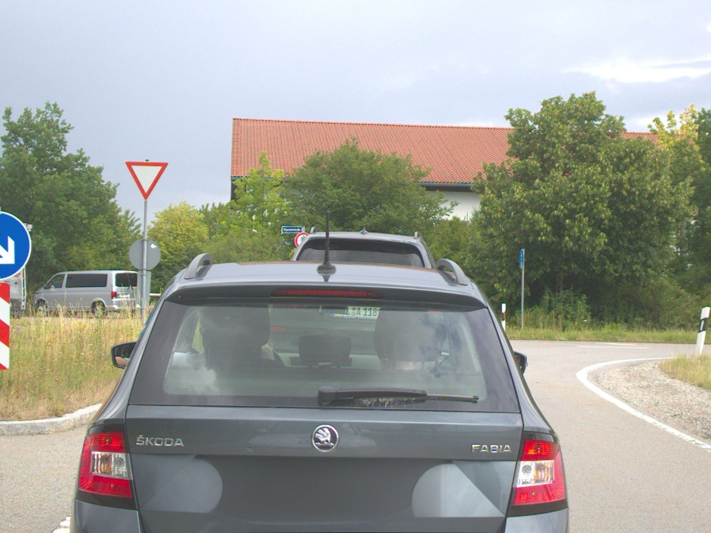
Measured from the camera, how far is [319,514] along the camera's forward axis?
14.5ft

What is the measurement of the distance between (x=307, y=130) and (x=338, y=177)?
765 inches

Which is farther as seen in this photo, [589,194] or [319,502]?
[589,194]

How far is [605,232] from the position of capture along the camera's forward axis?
5169cm

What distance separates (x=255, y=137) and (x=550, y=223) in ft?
90.9

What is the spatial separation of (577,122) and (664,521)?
44363mm

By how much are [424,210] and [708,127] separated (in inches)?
589

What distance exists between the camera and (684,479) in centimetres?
1117

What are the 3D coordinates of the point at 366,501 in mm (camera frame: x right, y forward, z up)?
(31, 4338, -666)

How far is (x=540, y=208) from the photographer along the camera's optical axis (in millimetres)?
50490

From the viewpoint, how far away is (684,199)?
51.2 metres

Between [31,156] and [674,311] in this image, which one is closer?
[674,311]

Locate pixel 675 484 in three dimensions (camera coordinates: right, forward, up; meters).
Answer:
(2.28, 10.86, -1.54)

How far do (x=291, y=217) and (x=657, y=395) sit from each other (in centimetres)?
4268

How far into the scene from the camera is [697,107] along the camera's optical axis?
65303 mm

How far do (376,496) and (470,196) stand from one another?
64.6 metres

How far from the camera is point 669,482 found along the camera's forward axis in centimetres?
1097

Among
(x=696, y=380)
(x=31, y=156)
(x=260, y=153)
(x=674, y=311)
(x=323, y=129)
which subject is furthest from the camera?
(x=323, y=129)

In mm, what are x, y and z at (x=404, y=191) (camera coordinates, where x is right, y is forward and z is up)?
(1879, 58073, 2862)

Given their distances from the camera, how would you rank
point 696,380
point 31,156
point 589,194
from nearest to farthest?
point 696,380 < point 589,194 < point 31,156

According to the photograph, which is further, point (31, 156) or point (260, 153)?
point (260, 153)

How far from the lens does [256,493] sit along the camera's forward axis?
454 centimetres

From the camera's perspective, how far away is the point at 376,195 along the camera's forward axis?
2297 inches
